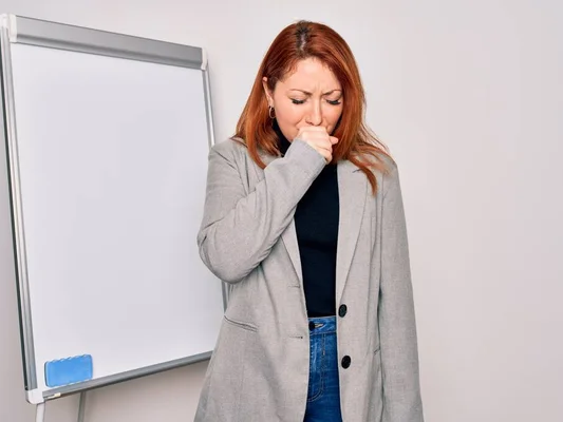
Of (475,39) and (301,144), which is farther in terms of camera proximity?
(475,39)

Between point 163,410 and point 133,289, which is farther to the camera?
point 163,410

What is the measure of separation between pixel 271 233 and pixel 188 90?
1.05 meters

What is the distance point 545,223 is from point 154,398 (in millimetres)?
1451

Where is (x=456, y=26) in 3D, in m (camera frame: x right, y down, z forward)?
(0.55, -0.58, 1.95)

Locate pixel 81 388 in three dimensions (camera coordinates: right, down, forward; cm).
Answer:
(-54, 49, 170)

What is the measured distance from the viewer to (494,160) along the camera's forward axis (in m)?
1.91

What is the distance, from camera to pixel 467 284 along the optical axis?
6.52 feet

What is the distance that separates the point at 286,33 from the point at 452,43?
2.86 feet

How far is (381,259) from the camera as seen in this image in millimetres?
1294

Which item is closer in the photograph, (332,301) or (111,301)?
(332,301)

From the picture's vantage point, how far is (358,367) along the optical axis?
121 cm

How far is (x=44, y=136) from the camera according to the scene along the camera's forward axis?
168 cm

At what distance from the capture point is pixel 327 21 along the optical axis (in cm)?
215

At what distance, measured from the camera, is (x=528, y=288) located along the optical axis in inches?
74.0

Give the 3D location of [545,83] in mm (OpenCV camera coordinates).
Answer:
(775, -374, 1822)

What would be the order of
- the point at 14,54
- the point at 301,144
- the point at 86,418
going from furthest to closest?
1. the point at 86,418
2. the point at 14,54
3. the point at 301,144

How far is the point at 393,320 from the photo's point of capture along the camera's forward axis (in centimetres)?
128

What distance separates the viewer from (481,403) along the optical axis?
2.00m

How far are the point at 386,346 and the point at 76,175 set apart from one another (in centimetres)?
99

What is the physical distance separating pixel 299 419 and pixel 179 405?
122 cm

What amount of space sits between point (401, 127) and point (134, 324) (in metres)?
1.06

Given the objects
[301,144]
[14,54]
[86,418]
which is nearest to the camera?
[301,144]
